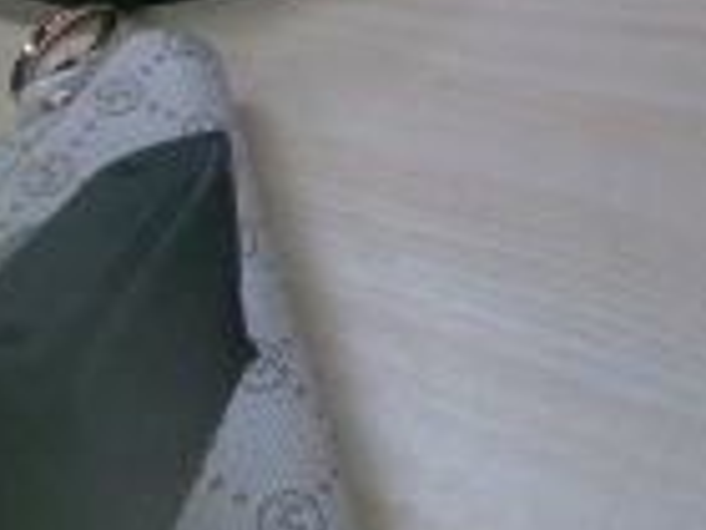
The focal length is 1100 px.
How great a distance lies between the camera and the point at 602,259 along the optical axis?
0.179 metres

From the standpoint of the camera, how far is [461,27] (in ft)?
0.704

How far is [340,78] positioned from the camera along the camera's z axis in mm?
219

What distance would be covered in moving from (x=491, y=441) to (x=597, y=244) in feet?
0.122

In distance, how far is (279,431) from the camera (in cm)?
15.8

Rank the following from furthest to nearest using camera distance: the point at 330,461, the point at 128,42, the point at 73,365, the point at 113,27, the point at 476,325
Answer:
the point at 113,27, the point at 128,42, the point at 476,325, the point at 330,461, the point at 73,365

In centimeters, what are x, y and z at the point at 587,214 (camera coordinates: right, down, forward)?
(4.0, -0.9, 18.4)

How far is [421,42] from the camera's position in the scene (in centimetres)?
21.6

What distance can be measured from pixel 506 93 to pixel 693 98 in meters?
0.035

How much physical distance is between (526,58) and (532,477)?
0.081 metres

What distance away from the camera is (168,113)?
195mm

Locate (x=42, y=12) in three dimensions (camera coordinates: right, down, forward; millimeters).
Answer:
(-71, -59, 261)

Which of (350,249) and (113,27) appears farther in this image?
(113,27)

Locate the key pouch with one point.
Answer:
[42,199]

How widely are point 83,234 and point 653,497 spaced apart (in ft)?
0.334

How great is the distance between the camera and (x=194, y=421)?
0.094 meters

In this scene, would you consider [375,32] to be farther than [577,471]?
Yes

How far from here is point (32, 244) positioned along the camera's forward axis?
8.6 cm
